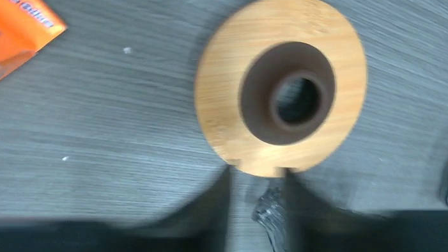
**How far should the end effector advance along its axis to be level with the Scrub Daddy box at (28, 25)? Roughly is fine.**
About 0.04m along the axis.

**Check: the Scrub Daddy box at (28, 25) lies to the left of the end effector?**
yes

